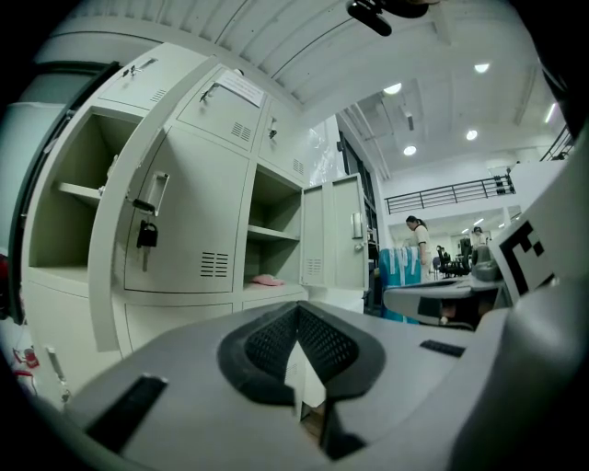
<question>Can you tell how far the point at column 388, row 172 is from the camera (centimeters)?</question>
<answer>I'd say 481.9 centimeters.</answer>
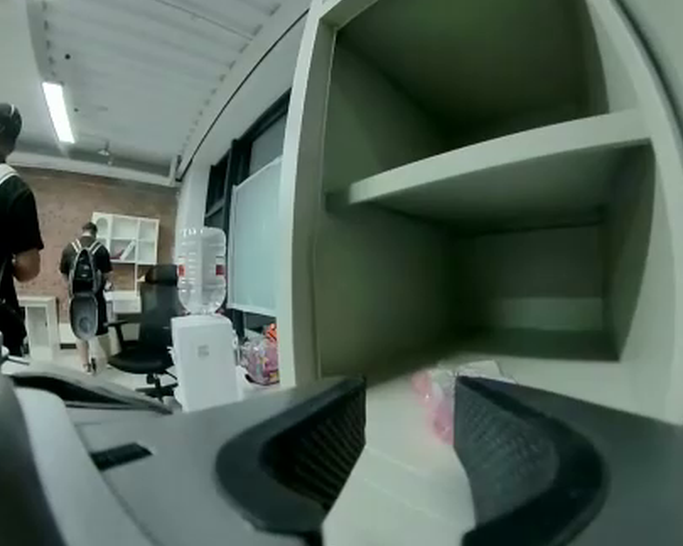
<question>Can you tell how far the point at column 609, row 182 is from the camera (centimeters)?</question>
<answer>I'd say 15.3 centimeters.</answer>
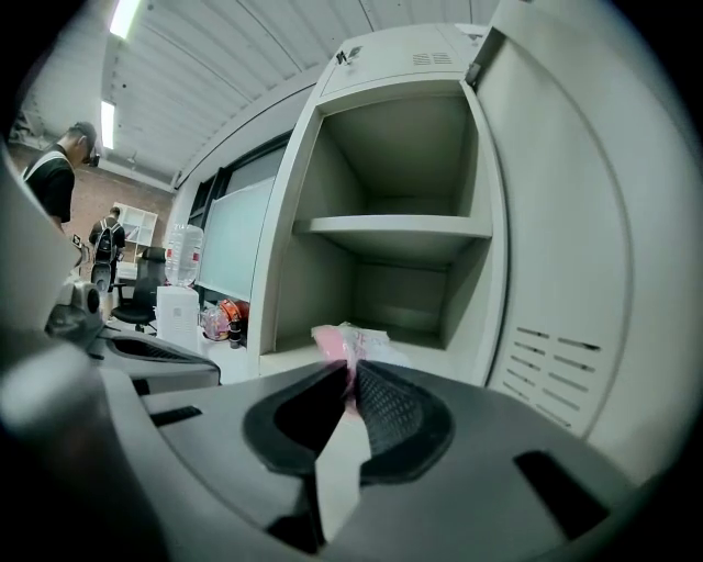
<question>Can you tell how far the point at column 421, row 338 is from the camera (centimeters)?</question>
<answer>I'd say 40.4 centimeters.</answer>
